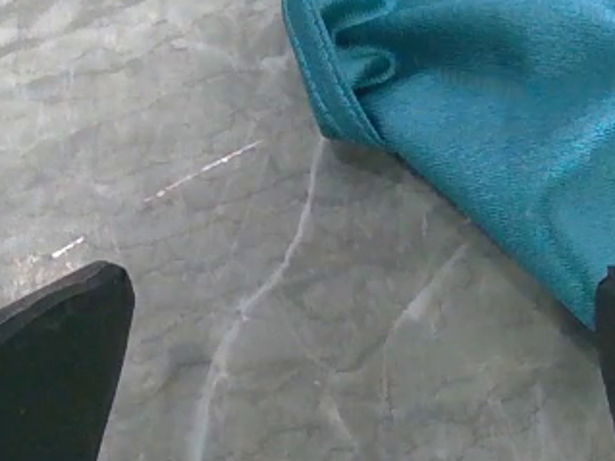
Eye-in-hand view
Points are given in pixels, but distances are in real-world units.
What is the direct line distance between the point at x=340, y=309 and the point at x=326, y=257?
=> 1.2cm
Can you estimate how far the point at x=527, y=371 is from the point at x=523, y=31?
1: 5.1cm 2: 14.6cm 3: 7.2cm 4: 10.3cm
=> 3
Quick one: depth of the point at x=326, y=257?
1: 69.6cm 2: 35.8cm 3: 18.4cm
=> 3
